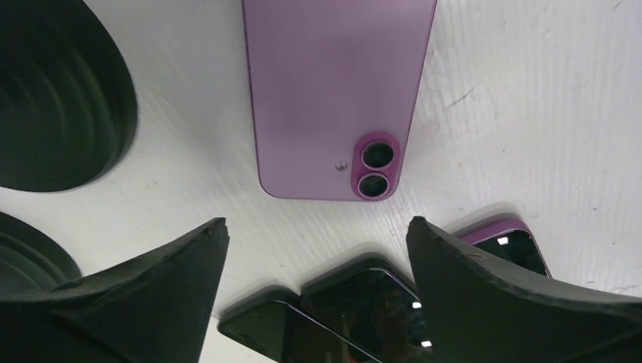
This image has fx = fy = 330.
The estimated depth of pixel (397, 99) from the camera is 141 millimetres.
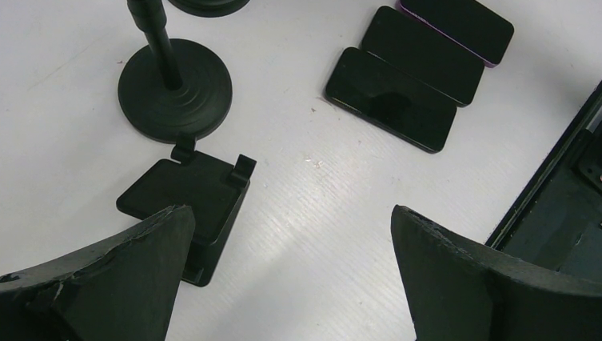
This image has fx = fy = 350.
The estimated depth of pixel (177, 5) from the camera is 376 millimetres.
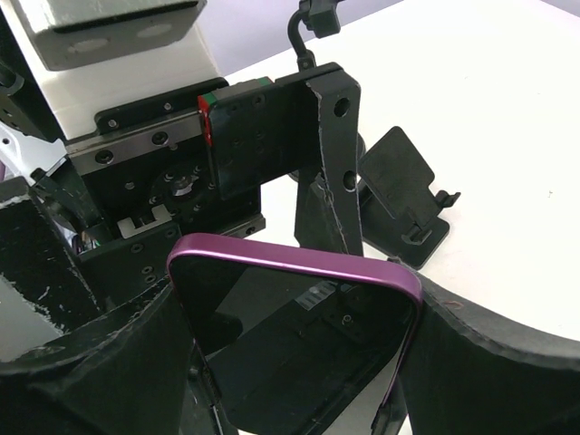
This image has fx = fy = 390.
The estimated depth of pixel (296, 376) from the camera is 125 millimetres.
